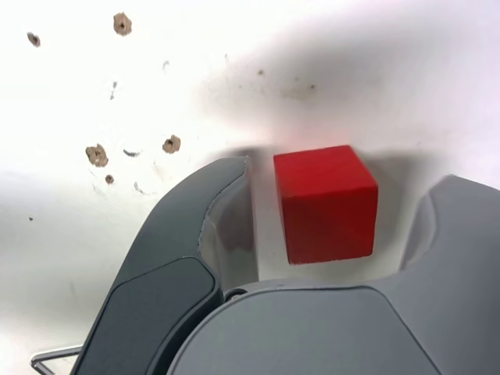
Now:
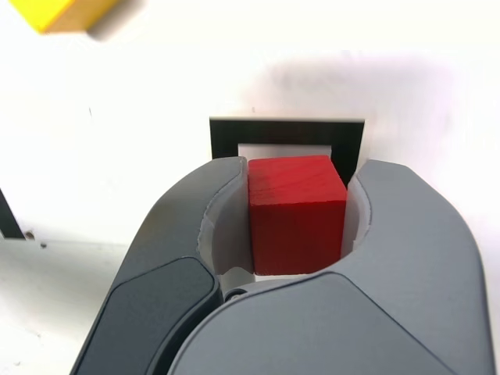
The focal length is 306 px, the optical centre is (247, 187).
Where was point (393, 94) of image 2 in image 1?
out of view
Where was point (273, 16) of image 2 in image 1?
out of view
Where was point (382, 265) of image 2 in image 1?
moved
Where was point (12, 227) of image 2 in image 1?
out of view
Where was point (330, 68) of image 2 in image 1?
out of view
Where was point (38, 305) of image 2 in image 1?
out of view
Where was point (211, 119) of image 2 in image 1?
out of view
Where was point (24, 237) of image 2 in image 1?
out of view
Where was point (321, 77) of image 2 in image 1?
out of view
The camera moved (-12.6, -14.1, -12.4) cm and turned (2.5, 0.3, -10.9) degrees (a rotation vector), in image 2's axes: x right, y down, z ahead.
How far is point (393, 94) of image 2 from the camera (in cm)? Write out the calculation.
Same point in image 1: out of view, so can't triangulate
Estimated depth: about 17.9 cm
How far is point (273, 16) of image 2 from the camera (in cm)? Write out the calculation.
Same point in image 1: out of view, so can't triangulate
Estimated depth: about 16.4 cm
